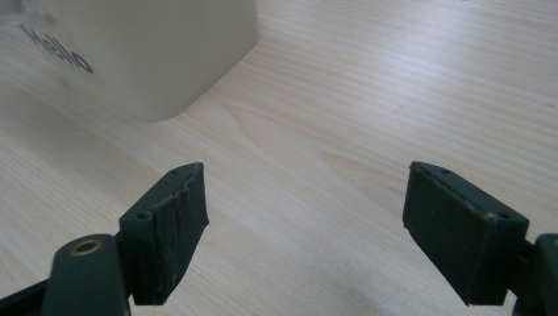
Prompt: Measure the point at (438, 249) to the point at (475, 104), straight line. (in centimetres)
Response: about 16.7 centimetres

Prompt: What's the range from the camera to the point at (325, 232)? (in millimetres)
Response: about 156 millimetres

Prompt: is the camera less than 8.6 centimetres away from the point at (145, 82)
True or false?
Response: false

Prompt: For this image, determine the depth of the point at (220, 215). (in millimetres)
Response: about 165 millimetres

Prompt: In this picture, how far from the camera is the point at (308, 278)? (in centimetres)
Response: about 14.3 centimetres

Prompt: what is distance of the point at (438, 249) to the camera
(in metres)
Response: about 0.081 metres

